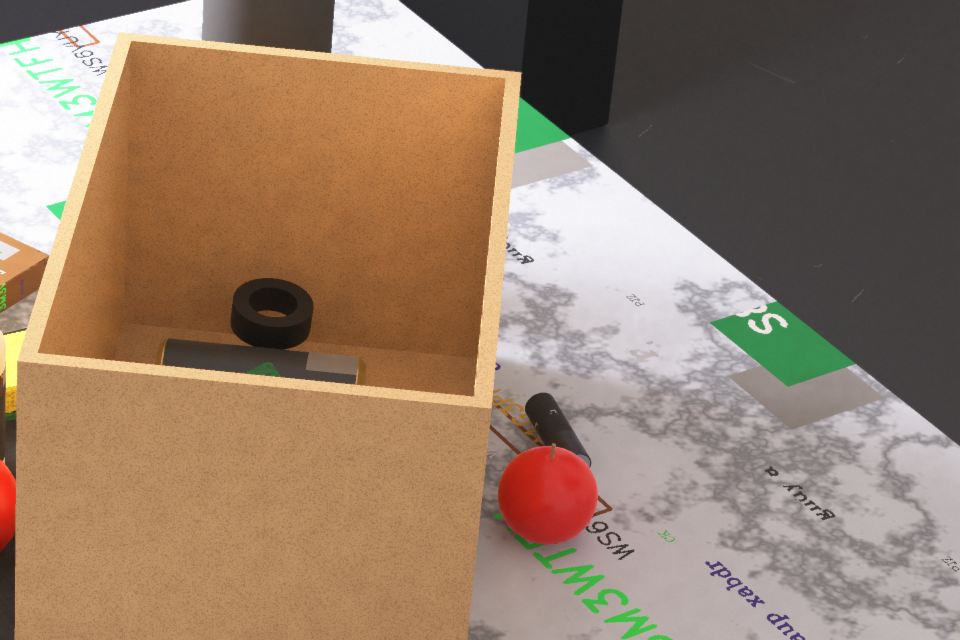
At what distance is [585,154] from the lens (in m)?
2.461

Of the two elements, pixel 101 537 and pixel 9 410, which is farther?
pixel 9 410

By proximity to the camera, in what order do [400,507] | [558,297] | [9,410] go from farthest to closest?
[558,297] > [9,410] > [400,507]

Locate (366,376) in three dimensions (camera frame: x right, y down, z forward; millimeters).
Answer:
(-76, 38, 2185)

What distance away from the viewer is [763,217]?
3.687 metres

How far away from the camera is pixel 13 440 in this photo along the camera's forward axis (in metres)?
2.096

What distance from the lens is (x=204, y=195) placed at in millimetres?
2155

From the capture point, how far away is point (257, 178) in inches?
84.49

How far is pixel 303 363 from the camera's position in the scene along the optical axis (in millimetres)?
2098

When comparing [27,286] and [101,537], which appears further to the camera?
[27,286]

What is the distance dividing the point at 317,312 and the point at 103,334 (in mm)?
165

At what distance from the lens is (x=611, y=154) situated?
3.775 metres

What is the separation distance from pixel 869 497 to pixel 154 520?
0.520 meters

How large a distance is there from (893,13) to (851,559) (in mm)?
2151

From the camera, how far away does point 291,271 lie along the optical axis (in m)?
2.184

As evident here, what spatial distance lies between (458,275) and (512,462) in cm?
18.5

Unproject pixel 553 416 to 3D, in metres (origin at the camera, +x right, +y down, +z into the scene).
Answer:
(0.048, 0.063, 2.134)

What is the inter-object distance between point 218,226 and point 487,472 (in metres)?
0.246

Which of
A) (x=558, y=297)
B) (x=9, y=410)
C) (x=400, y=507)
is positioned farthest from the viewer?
(x=558, y=297)

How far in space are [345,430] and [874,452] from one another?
499 millimetres

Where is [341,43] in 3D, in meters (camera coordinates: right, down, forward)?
(-0.109, -0.217, 2.574)

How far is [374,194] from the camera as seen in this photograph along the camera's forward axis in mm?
2148
